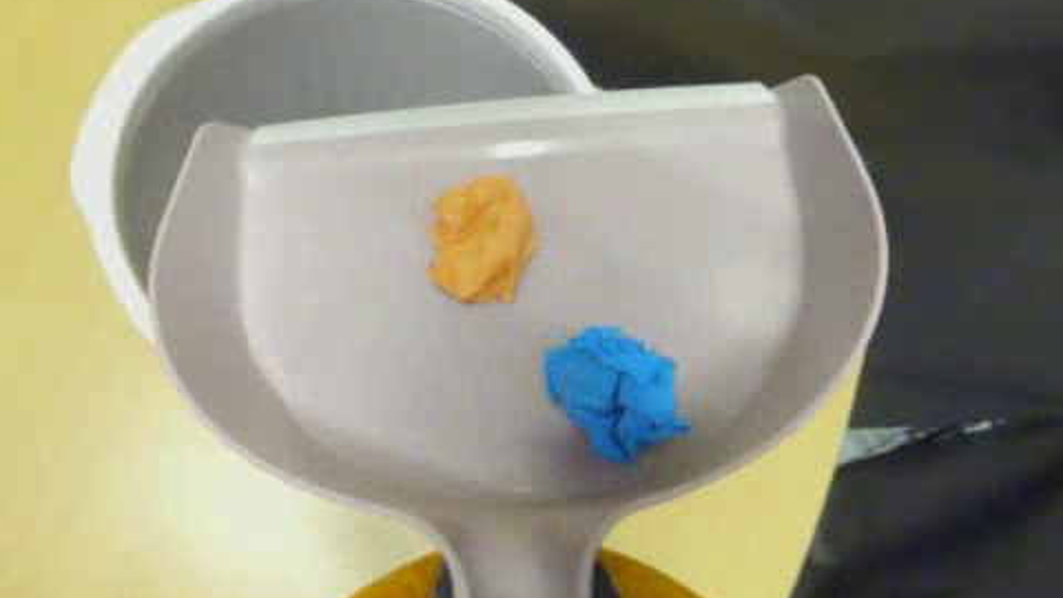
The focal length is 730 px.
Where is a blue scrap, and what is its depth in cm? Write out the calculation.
Position in the image: (614, 384)
Edge pixels: (570, 417), (670, 360)
Span in pixels = sqrt((670 - 570)^2 + (417 - 360)^2) = 115 px
Real span: about 2.8 cm
Distance from the camera = focal length * real span / span in pixels = 730 * 2.8 / 115 = 17.8 cm
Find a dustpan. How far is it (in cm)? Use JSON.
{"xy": [359, 377], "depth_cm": 18.3}
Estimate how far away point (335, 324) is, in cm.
18.9
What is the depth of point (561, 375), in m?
0.175
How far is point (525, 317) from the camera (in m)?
0.186
